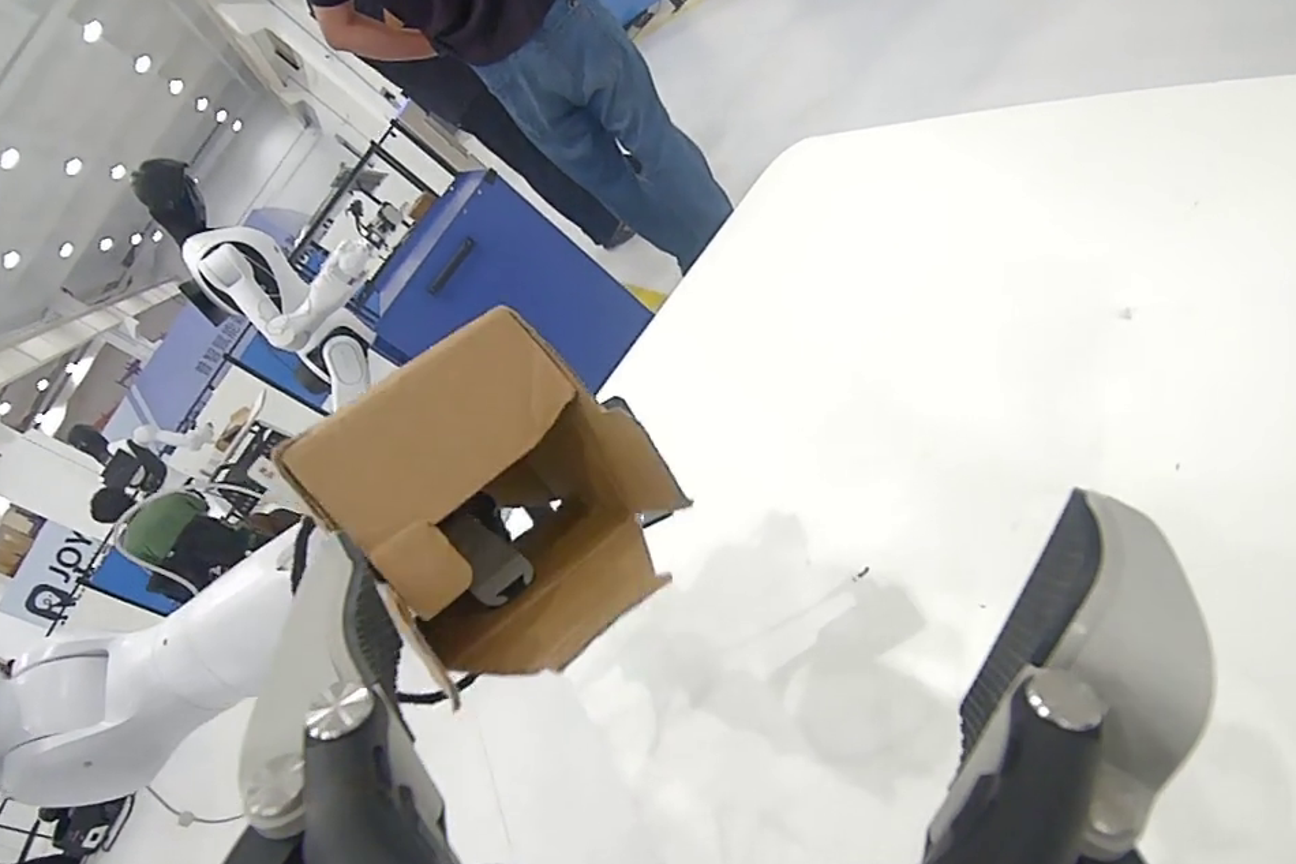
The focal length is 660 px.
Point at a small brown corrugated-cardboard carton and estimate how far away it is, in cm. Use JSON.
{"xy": [490, 416], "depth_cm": 19.8}
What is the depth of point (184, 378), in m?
4.479
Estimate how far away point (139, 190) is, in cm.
205.2
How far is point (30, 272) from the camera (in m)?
5.173
